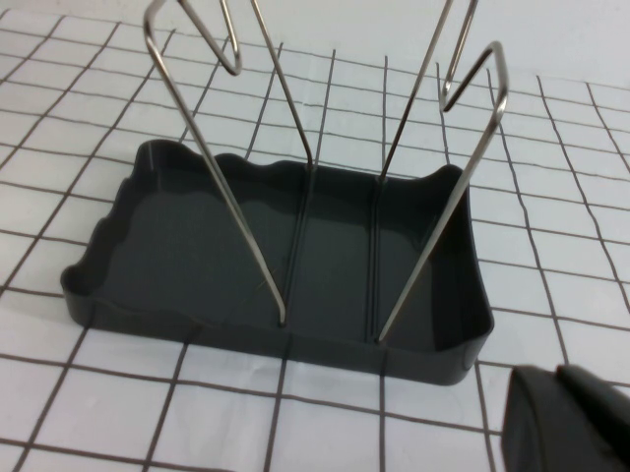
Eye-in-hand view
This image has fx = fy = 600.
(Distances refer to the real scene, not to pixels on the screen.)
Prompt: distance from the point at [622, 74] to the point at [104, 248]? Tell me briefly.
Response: ~53.3 cm

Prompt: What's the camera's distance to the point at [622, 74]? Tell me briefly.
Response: Somewhere near 60.4 cm.

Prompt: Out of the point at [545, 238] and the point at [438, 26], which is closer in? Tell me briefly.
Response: The point at [545, 238] is the nearer one.

